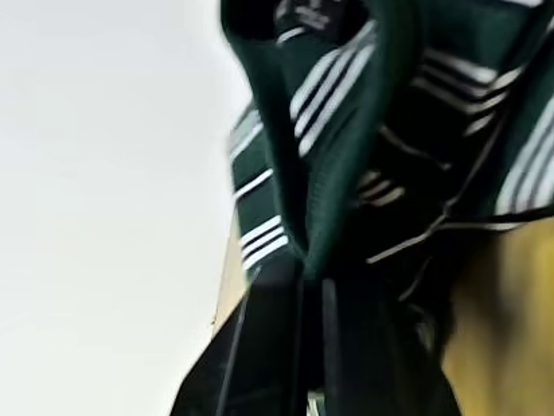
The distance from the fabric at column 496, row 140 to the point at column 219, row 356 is 7.9 cm.
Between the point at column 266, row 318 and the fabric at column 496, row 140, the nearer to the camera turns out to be the point at column 266, row 318.
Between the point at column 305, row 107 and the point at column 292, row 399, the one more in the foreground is the point at column 292, row 399.
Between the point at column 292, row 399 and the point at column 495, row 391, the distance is 8.0 cm.
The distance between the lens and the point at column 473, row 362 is 11.8 cm.
